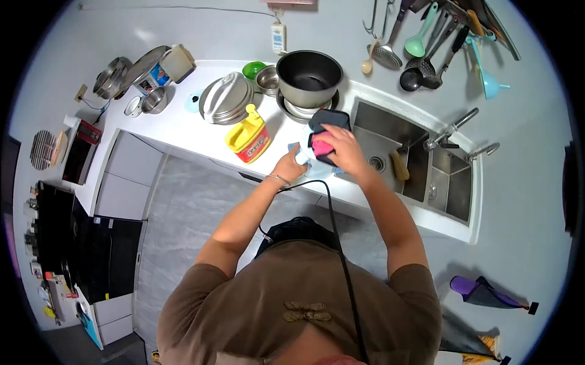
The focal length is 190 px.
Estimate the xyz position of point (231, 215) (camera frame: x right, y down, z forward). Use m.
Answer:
(-0.134, 0.060, 0.402)

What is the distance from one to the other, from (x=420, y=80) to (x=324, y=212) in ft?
4.234

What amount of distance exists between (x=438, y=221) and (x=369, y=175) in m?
0.548

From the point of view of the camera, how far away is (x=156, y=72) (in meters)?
0.733

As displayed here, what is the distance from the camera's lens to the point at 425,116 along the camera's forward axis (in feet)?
2.246

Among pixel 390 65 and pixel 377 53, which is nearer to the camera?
pixel 377 53

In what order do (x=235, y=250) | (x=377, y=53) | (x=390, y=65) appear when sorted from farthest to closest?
(x=390, y=65) > (x=377, y=53) > (x=235, y=250)

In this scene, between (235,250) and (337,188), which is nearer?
(235,250)

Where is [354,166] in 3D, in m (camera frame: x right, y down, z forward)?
(0.150, -0.054, 0.428)

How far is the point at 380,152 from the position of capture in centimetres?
95.7

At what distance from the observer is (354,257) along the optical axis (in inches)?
50.90

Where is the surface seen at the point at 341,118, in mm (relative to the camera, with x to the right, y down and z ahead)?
(143, -200, 495)

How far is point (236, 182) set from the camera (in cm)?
147.0

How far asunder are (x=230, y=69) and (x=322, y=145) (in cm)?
83.2

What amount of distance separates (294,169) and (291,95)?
1.020 feet

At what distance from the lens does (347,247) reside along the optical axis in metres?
1.319

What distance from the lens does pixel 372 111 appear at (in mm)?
969

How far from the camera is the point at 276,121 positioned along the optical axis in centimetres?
76.5

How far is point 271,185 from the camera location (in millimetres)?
454

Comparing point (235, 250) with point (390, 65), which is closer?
point (235, 250)

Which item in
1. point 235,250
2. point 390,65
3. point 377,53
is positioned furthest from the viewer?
point 390,65

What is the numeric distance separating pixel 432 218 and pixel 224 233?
31.92 inches

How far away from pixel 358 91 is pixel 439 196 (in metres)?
0.752
